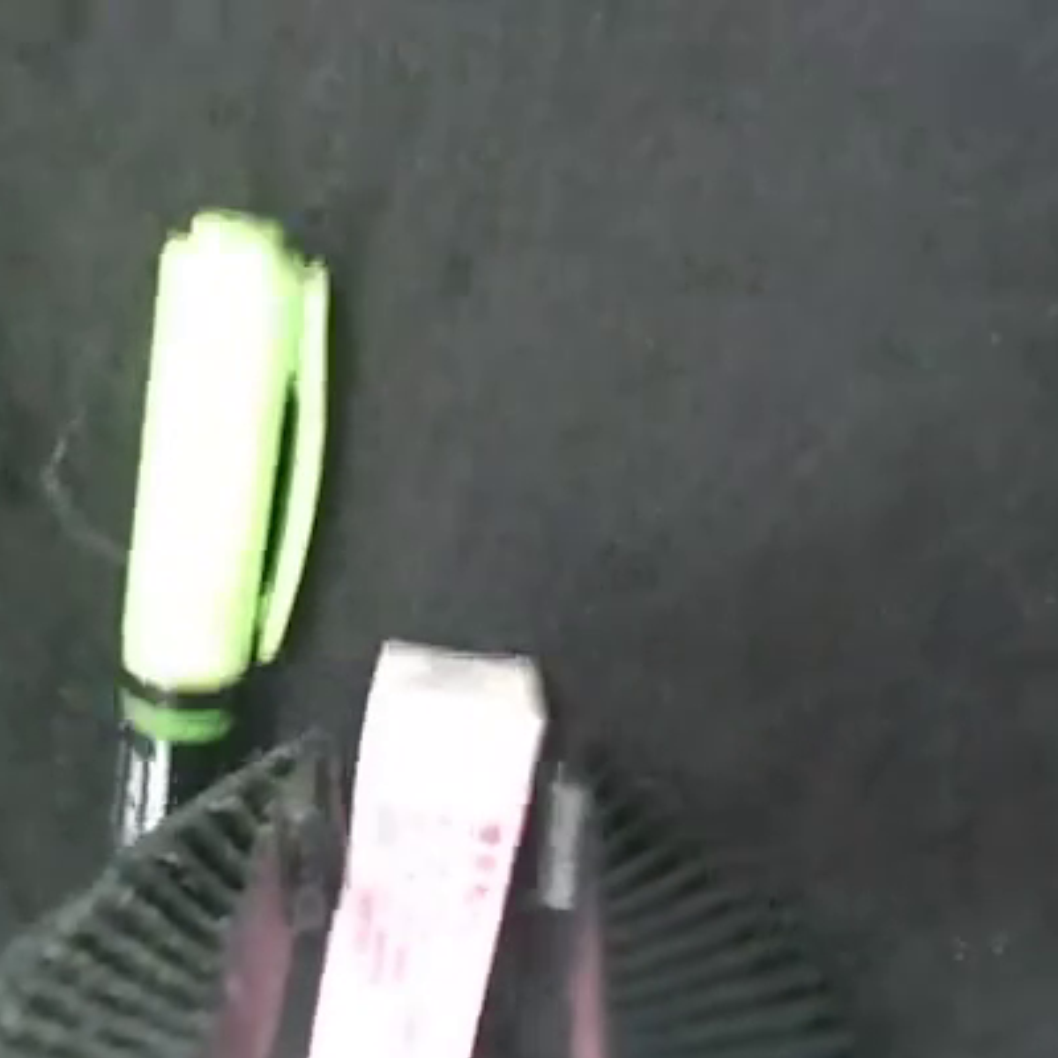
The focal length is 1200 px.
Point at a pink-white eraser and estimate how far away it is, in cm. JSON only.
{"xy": [411, 927], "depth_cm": 12.3}
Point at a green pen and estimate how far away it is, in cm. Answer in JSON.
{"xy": [215, 477], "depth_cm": 10.9}
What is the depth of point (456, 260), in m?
0.111
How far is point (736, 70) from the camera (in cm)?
10.5
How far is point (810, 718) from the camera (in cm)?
12.6
